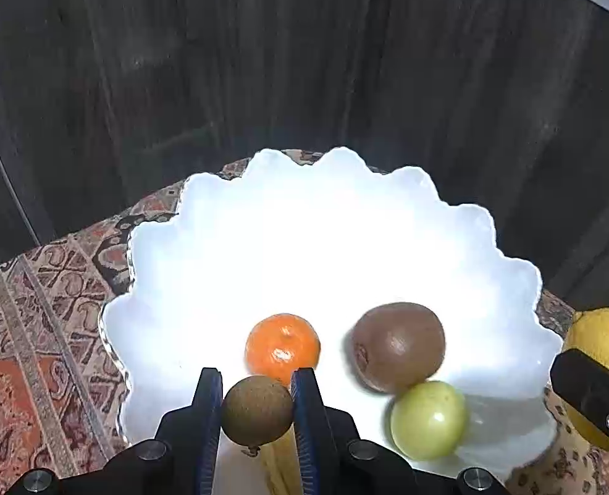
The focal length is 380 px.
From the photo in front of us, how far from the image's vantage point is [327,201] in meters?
0.30

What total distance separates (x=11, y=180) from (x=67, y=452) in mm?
246

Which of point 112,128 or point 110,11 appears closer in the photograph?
point 110,11

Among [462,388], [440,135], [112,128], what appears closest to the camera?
[462,388]

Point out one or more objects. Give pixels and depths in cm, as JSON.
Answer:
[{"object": "small banana", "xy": [289, 481], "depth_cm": 14.8}, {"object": "white scalloped bowl", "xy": [323, 234], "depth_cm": 30.1}, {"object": "small brown round fruit", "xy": [258, 410], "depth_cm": 10.0}, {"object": "green fruit", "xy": [428, 419], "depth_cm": 18.7}, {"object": "kiwi", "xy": [398, 346], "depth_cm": 21.0}]

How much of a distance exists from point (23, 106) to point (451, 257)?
0.37m

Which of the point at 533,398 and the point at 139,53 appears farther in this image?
the point at 139,53

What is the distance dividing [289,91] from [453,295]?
1.014ft

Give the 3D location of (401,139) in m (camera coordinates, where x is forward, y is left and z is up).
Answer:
(0.483, -0.131, 0.144)

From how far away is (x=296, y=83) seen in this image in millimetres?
440

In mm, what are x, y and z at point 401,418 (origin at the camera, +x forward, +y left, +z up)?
(195, -57, -95)

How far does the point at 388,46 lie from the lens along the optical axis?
16.75 inches

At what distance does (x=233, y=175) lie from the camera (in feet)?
1.28

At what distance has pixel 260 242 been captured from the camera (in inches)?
11.11

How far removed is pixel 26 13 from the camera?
19.2 centimetres

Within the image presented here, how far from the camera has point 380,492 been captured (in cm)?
6.0

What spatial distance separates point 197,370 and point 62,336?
112 mm

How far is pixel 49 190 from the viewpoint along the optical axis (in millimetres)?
305
